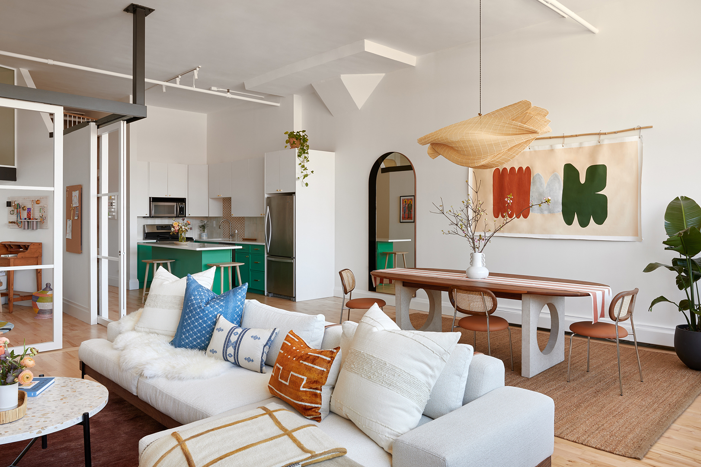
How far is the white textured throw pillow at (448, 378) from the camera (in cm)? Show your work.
Edges: (465, 344), (436, 418)
Real span ≈ 34.1 cm
Apparent span = √((465 - 436)² + (418 - 344)²) = 79 px
Focal length ≈ 490 px
Depth = focal length × real span / apparent span = 490 × 34.1 / 79 = 211.5 cm
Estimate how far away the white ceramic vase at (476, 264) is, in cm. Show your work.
Edges: (477, 252), (477, 279)
Real span ≈ 24.8 cm
Apparent span = 279 - 252 = 27 px
Depth = focal length × real span / apparent span = 490 × 24.8 / 27 = 450.1 cm
